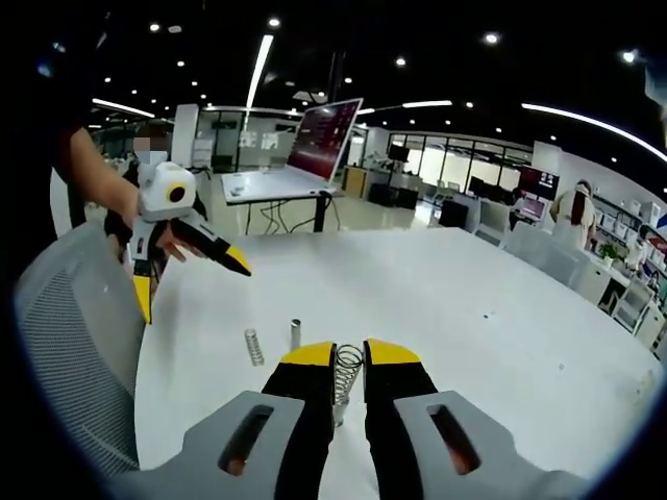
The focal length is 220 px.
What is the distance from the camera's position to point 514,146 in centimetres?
385.8

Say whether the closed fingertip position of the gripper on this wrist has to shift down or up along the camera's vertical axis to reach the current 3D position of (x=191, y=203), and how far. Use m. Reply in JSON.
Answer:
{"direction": "up", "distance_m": 0.117}

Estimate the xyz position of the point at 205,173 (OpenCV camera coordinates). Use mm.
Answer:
(-1316, -697, 1759)

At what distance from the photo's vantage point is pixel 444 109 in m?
4.193

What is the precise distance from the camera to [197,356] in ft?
0.684

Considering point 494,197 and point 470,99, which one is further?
point 494,197

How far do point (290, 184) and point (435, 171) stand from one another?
5.620 m

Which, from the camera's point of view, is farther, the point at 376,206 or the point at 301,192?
the point at 376,206

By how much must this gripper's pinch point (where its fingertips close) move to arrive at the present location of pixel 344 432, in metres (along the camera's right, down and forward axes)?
(-0.002, 0.126, 0.037)

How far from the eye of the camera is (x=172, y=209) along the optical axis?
0.213m

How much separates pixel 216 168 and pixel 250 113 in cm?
169.5

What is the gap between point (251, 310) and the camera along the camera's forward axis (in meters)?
0.316

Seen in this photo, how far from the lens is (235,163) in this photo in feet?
16.176

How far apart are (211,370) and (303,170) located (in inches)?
22.59

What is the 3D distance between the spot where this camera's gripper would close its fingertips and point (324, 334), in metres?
0.188

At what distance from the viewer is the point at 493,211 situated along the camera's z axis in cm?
206.9

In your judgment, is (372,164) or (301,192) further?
(372,164)

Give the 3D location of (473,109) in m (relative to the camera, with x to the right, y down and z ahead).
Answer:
(2.875, -2.977, 3.533)

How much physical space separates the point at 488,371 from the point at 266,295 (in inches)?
15.25

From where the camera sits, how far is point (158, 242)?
0.239 m

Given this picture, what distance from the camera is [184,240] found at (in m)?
0.252

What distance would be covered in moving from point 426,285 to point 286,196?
0.374 m

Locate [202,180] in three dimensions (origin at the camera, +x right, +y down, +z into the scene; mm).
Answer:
(-1263, -588, 1652)

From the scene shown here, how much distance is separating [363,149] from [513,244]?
502.0 centimetres

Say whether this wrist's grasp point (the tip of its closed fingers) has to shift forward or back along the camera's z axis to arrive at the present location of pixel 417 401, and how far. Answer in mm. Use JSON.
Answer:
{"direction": "back", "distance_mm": 71}

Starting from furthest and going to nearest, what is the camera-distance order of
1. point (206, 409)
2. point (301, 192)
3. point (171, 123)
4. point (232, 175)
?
point (171, 123) > point (232, 175) > point (301, 192) > point (206, 409)

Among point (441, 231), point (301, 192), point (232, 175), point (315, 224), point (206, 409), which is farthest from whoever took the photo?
point (441, 231)
